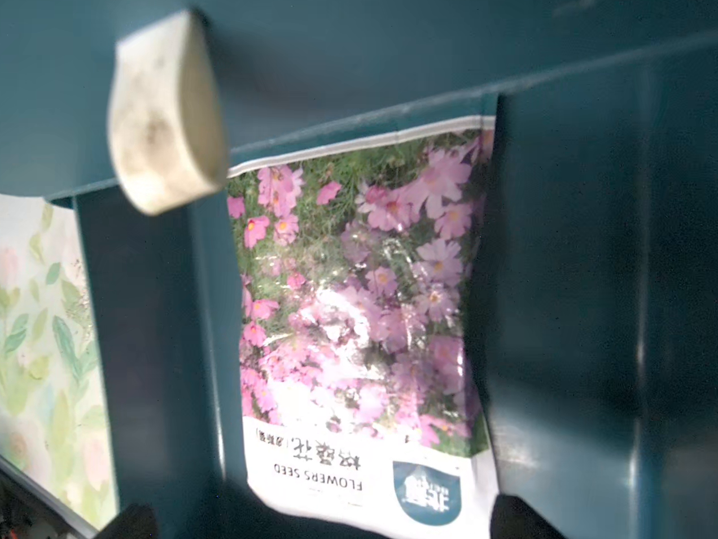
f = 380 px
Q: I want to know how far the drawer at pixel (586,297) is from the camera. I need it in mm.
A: ~131 millimetres
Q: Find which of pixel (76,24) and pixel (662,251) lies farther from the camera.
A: Pixel (662,251)
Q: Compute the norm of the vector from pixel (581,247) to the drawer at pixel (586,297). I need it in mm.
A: ~15 millimetres
